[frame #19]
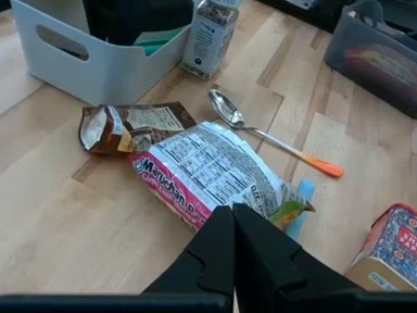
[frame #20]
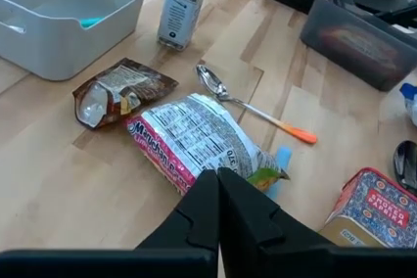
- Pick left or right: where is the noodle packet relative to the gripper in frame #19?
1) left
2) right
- 1
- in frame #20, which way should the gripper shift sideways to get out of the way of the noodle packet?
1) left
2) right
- 2
